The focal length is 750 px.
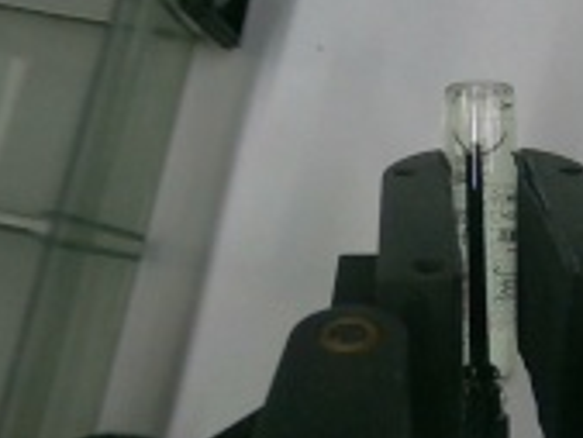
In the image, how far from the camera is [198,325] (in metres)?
0.161

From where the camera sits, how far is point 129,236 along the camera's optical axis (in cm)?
15.4

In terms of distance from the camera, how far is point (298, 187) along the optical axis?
0.526ft

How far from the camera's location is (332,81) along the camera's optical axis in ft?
0.530

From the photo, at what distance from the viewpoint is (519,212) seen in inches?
3.43

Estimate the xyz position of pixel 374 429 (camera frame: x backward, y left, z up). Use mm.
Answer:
(-58, -6, -16)

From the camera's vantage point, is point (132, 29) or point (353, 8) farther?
point (353, 8)

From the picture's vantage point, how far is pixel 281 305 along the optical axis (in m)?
0.158

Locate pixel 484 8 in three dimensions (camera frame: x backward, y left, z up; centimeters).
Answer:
(-15.6, -4.2, 4.6)

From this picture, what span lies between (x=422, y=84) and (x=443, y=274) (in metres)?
0.093

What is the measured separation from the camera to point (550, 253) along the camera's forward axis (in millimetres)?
76

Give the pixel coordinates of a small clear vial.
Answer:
(481, 215)

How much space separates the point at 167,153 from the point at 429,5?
0.065 meters

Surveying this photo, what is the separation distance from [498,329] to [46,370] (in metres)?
0.075

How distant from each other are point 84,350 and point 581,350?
9.8 cm

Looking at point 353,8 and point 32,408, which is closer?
point 32,408

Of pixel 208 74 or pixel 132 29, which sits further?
pixel 208 74

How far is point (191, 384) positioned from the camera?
16.0 cm
